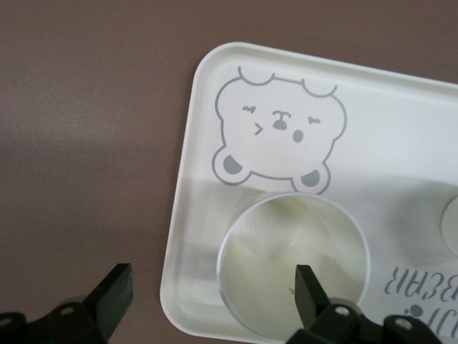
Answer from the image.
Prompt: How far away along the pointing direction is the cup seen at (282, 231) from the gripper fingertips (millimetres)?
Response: Approx. 54 millimetres.

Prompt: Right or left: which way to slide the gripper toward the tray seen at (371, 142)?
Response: Right.

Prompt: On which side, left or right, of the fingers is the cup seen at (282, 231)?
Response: Right.

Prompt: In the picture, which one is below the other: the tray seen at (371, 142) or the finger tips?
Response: The finger tips.

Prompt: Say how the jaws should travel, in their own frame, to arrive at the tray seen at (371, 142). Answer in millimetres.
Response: 122 millimetres to the right / 83 millimetres up / 64 millimetres forward.

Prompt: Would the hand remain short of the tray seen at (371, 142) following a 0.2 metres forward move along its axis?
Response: No.

